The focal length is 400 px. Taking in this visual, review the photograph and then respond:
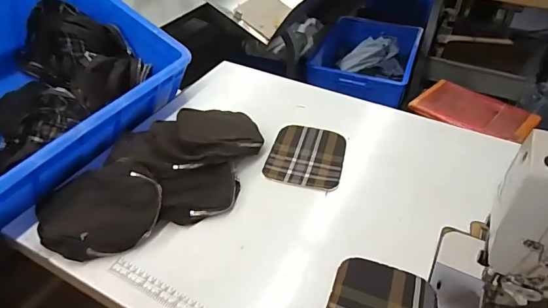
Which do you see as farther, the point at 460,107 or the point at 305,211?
the point at 460,107

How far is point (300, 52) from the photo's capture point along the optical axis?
4.788 feet

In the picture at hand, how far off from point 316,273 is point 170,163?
253 mm

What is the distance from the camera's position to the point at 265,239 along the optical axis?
20.51 inches

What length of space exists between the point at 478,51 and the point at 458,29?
92.1cm

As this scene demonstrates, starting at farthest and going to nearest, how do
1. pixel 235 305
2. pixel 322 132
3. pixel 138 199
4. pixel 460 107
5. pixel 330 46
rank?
1. pixel 330 46
2. pixel 460 107
3. pixel 322 132
4. pixel 138 199
5. pixel 235 305

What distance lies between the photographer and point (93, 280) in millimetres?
469

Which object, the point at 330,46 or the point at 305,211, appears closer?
the point at 305,211

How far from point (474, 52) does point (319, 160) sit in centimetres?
143.8

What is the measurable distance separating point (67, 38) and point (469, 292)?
802 millimetres

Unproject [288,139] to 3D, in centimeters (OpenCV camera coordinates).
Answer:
(2.5, -2.4, 66.4)

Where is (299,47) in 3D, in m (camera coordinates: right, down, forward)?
(0.095, -0.392, 1.466)

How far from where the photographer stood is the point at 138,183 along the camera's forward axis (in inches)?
21.00

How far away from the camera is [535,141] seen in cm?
32.5

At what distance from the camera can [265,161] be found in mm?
624

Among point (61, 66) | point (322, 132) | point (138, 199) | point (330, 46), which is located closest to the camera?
point (138, 199)

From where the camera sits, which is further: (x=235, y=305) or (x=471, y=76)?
(x=471, y=76)

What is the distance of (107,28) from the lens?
747 mm

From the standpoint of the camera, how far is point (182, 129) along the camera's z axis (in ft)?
1.999

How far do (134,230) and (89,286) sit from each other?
81 millimetres

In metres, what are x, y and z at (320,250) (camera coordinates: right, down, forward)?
(0.059, 0.122, 0.504)

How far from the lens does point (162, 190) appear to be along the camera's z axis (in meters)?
0.542

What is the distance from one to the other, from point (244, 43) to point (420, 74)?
0.743m
